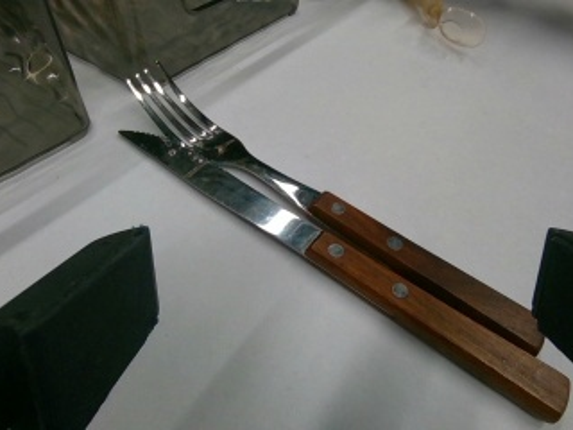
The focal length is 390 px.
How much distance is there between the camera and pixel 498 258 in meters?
0.164

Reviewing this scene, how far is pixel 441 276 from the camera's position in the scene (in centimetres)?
14.2

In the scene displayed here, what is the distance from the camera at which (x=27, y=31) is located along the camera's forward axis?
14.4cm

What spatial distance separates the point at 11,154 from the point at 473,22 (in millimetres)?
337

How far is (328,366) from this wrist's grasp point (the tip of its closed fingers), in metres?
0.046

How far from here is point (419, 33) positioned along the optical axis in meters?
0.291

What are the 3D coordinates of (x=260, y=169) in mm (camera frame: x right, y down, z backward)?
(-12, -21, -180)

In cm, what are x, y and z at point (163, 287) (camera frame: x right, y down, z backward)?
(-4.3, 2.6, -14.1)

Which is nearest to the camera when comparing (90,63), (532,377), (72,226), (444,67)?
(532,377)

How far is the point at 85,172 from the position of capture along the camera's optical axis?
0.171 meters

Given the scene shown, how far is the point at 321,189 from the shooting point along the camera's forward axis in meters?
0.179

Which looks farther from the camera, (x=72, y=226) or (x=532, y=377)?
(x=72, y=226)

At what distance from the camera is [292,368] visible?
12.8 cm

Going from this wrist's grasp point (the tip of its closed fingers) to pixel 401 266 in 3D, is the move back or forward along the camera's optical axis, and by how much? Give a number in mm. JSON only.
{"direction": "forward", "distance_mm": 33}

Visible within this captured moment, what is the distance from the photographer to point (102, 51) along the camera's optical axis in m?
0.203

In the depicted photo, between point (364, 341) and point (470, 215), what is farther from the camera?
point (470, 215)

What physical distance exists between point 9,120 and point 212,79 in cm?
10.2

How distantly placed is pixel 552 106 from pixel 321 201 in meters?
0.195

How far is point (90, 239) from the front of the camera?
5.98 inches

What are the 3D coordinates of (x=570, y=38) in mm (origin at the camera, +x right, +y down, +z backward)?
(243, -151, -315)

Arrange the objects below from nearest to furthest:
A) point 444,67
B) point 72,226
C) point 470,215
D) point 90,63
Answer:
point 72,226 → point 470,215 → point 90,63 → point 444,67

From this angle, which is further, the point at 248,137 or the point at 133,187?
the point at 248,137

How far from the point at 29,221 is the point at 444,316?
0.520 ft

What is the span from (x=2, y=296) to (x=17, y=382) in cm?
9.8

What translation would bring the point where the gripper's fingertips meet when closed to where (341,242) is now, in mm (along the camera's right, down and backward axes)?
(5, 3, -36)

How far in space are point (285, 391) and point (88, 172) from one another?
0.122 meters

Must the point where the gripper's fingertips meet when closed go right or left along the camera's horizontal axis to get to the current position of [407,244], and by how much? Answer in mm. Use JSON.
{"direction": "right", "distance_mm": 31}
